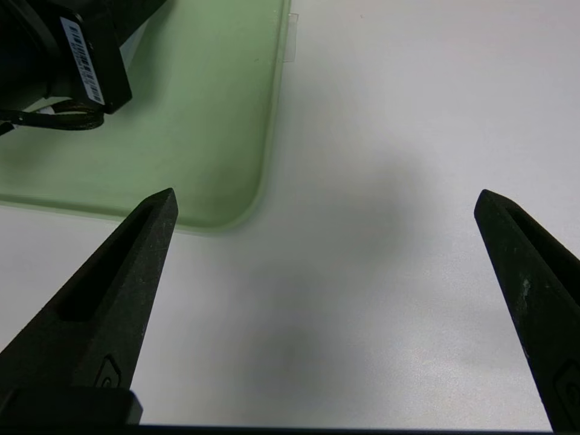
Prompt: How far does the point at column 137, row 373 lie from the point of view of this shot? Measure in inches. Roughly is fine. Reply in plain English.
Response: The point at column 137, row 373 is at a depth of 10 inches.

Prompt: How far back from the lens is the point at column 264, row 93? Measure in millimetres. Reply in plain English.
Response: The z-distance from the camera to the point at column 264, row 93 is 239 millimetres.

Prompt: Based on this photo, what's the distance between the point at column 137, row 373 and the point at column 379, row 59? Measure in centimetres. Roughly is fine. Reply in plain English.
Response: The distance from the point at column 137, row 373 to the point at column 379, row 59 is 24 centimetres.

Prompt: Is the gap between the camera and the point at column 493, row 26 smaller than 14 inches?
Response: Yes

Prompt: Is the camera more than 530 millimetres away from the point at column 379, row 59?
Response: No

